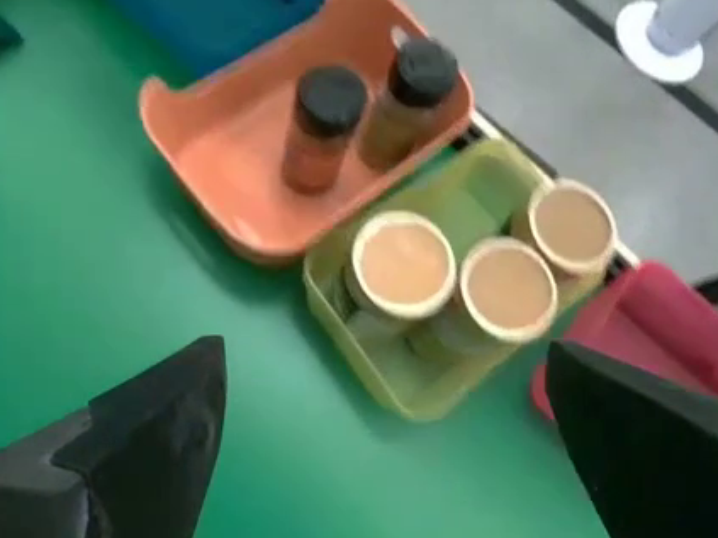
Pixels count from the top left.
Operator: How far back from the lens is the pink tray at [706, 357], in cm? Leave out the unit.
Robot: 43.1
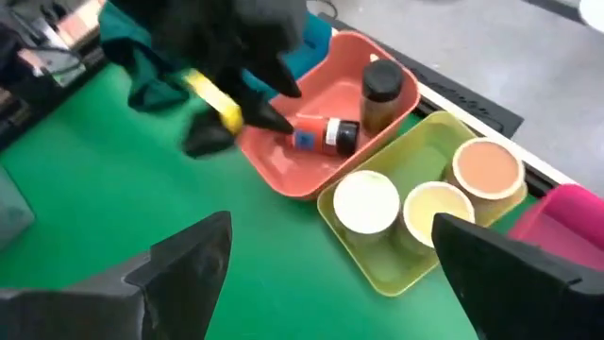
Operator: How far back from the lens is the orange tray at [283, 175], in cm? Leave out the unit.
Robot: 41.5
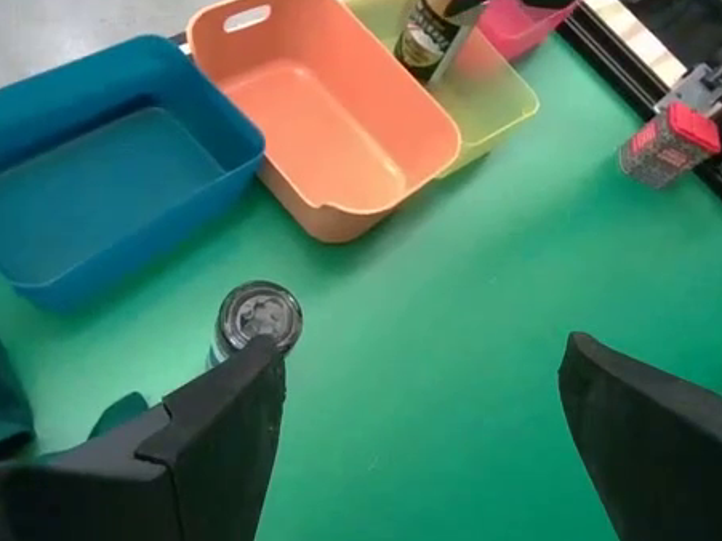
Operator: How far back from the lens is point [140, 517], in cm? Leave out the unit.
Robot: 5.3
